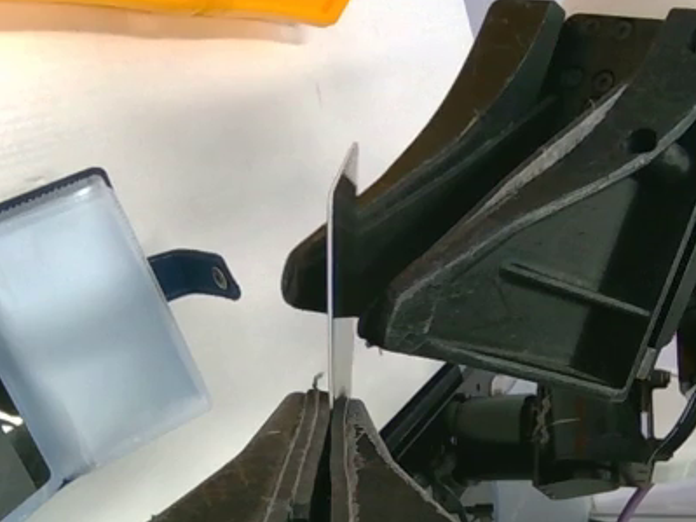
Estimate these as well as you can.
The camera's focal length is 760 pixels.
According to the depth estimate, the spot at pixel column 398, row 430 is 0.49 m from the camera.
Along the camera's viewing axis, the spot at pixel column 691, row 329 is 0.29 m out.
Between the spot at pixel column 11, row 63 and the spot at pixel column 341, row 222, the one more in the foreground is the spot at pixel column 341, row 222.
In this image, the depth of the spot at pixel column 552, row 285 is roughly 0.18 m.
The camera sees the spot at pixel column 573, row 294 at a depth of 0.19 m.
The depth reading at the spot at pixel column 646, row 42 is 0.21 m.
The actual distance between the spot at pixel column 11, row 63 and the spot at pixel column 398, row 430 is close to 0.31 m.
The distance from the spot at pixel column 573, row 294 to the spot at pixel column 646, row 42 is 0.08 m.
